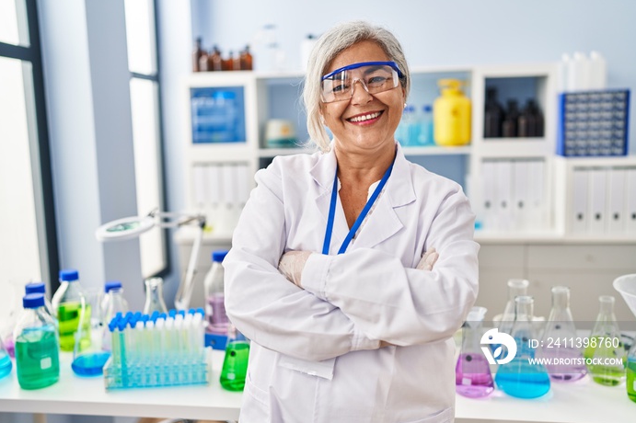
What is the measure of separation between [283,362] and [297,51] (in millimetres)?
2772

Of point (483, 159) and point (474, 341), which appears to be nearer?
point (474, 341)

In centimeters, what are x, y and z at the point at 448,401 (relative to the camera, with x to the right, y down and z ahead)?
(28, 40, 119)

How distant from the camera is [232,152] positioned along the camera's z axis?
332 cm

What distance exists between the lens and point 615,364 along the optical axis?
4.76ft

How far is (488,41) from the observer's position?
3.41 meters

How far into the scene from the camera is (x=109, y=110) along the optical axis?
2352 millimetres

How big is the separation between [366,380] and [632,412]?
2.26ft

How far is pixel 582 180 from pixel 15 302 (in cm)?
271

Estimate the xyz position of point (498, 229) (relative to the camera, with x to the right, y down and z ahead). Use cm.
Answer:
(101, 10, 316)

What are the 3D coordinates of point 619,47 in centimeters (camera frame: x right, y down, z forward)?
(177, -97, 331)

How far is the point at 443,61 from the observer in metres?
3.46

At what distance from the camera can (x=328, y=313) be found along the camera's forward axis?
3.76ft

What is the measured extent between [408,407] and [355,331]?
195 mm

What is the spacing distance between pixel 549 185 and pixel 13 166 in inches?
105

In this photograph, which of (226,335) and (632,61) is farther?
(632,61)

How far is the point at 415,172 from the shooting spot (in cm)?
131

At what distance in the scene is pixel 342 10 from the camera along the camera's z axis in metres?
3.53

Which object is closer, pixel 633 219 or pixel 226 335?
pixel 226 335

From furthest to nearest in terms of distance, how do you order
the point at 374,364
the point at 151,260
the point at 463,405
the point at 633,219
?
the point at 151,260
the point at 633,219
the point at 463,405
the point at 374,364

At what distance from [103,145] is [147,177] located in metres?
1.26

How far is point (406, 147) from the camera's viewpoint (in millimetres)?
3303

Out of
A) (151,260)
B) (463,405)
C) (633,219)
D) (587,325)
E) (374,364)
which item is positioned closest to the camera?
(374,364)
